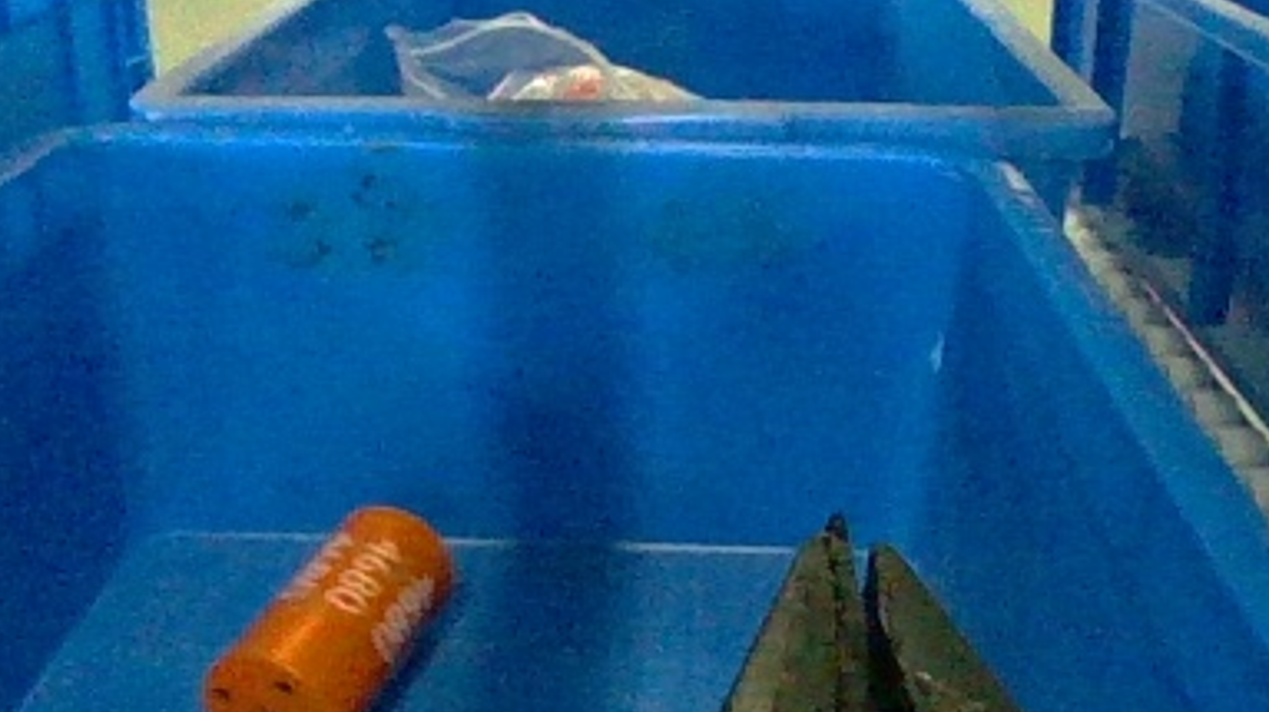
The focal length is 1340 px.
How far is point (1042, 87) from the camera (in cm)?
52.2
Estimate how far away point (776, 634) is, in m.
0.086
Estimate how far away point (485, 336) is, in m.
0.469
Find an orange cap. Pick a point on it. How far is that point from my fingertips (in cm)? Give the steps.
Where the fingertips would meet: pixel (804, 579), depth: about 10.1 cm
Orange cap: pixel (329, 640), depth: about 39.6 cm
Ahead = object depth - fingertip depth = 39.6 - 10.1 = 29.5 cm
Right of the fingertips: about -11.5 cm
Down from the fingertips: about 8.5 cm
Straight-line distance = sqrt(ahead^2 + right^2 + down^2) = sqrt(29.5^2 + (-11.5)^2 + 8.5^2) = 32.8 cm
